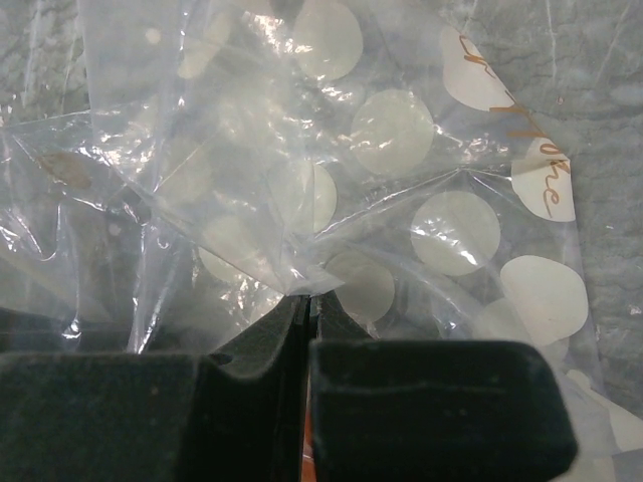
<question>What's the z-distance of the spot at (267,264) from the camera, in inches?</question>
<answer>Roughly 6.4 inches from the viewpoint.</answer>
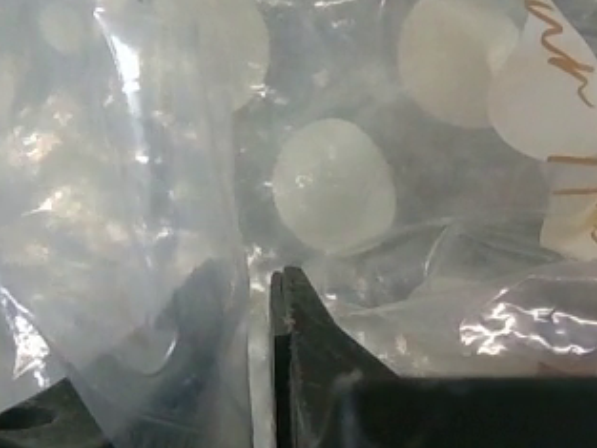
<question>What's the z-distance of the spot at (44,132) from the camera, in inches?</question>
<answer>Roughly 9.3 inches from the viewpoint.</answer>
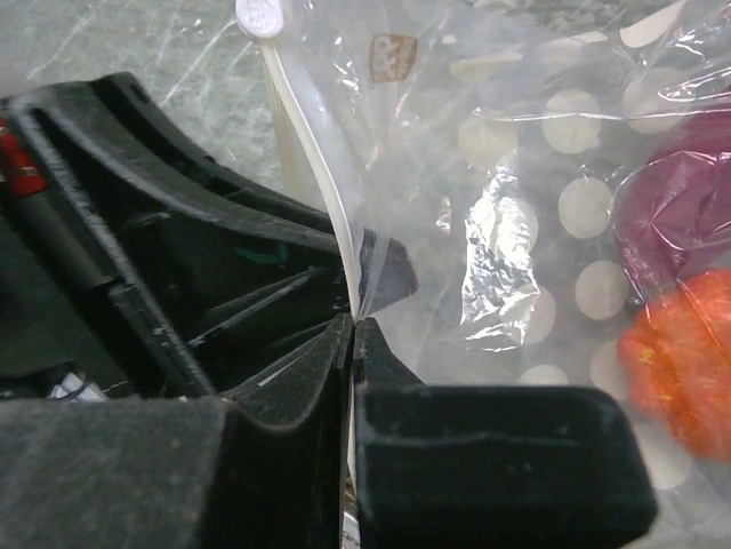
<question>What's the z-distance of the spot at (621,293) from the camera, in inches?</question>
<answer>Roughly 8.4 inches from the viewpoint.</answer>
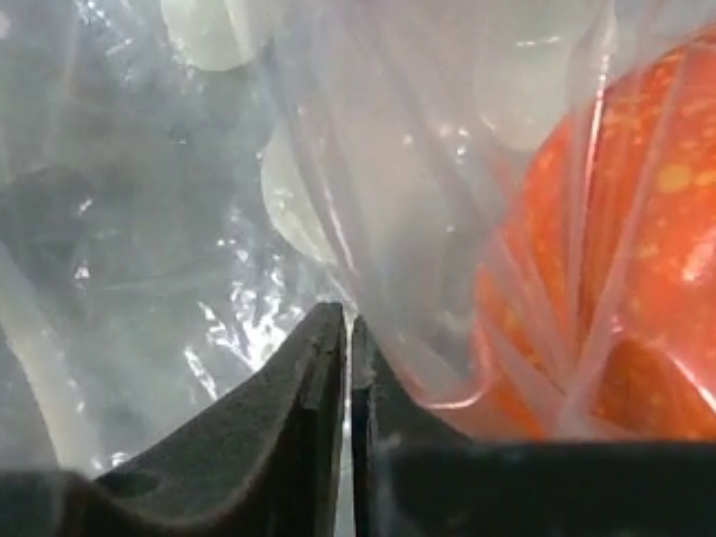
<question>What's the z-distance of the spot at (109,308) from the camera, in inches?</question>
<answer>Roughly 7.9 inches from the viewpoint.</answer>
